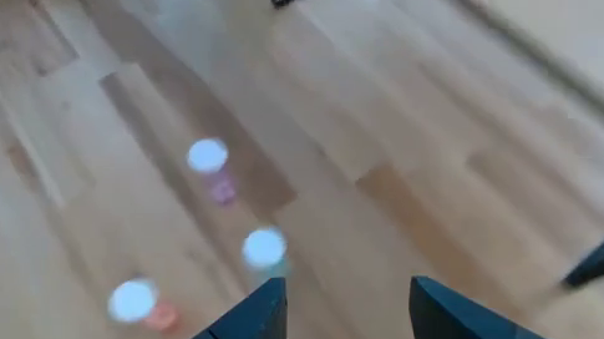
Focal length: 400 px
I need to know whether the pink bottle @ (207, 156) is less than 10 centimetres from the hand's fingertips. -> No.
